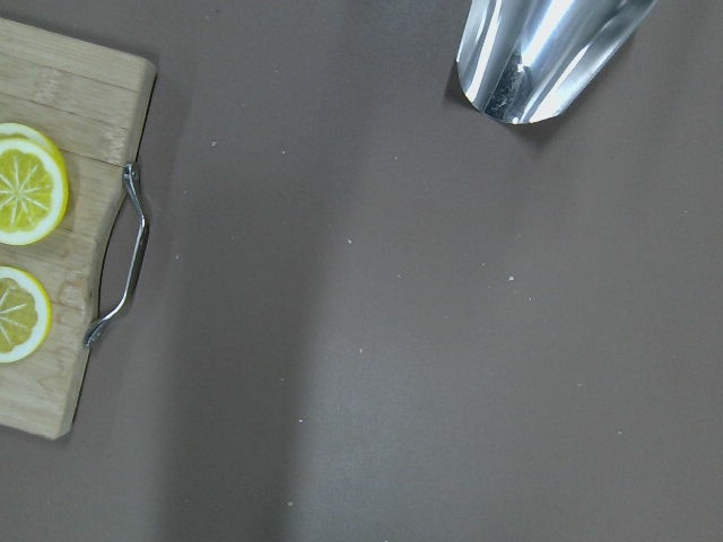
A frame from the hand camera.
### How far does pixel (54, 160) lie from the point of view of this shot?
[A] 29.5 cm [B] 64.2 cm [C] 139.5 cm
A

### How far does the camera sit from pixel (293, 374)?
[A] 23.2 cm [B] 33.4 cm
B

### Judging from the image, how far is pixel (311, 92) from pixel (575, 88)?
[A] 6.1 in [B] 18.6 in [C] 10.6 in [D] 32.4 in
A

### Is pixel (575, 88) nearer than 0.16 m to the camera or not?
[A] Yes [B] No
B

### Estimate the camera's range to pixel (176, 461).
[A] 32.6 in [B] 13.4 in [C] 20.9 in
B

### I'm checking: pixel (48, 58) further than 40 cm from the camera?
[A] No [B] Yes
A

